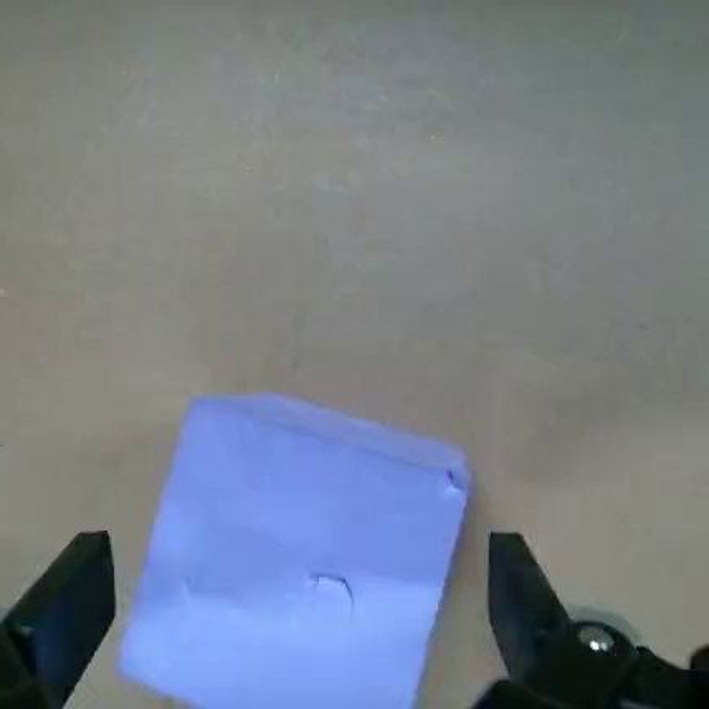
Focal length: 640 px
The in-plane displacement between the gripper axis and the purple foam square block amounts to 0.2 centimeters to the right and 1.5 centimeters up.
